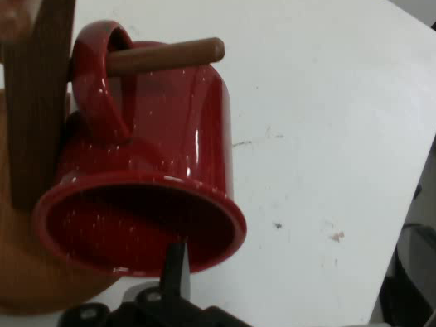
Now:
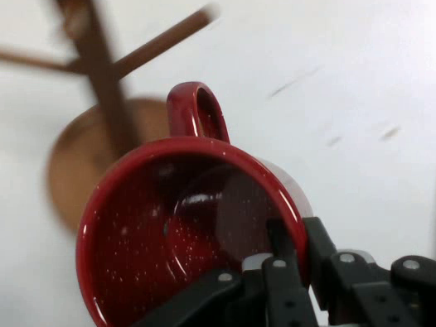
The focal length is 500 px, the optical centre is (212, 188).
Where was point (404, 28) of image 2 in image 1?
[375, 125]
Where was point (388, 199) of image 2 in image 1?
[314, 315]
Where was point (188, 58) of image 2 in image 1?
hidden
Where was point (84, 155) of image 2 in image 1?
out of view
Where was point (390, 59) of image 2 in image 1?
[354, 154]
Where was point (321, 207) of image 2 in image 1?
[241, 303]
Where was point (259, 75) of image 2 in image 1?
hidden
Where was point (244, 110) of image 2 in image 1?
hidden
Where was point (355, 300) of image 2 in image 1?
on the gripper
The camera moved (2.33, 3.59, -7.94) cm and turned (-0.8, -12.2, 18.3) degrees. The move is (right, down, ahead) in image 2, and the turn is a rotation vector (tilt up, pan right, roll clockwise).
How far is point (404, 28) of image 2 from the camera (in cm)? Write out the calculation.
In image 1: (375, 125)
Lens distortion: small
Corrected for the turn = (375, 125) rotated by (0.8, 12.2, -18.3) degrees = (469, 41)
Parallax in x = 469 - 404 = 65 px
Pixels from centre = 469 - 212 = 257 px
Depth = (focal length × move right - pixels from centre × move ahead) / parallax = (500 × 2.33 - 257 × (-7.94)) / 65 = (1165 - (-2040.58)) / 65 = 3205.58 / 65 = 49.3 cm
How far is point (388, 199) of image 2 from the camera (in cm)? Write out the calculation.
In image 1: (314, 315)
Lens distortion: small
Corrected for the turn = (314, 315) rotated by (0.8, 12.2, -18.3) degrees = (467, 258)
Parallax in x = 467 - 388 = 79 px
Pixels from centre = 467 - 212 = 255 px
Depth = (focal length × move right - pixels from centre × move ahead) / parallax = (500 × 2.33 - 255 × (-7.94)) / 79 = (1165 - (-2024.7)) / 79 = 3189.7 / 79 = 40.4 cm
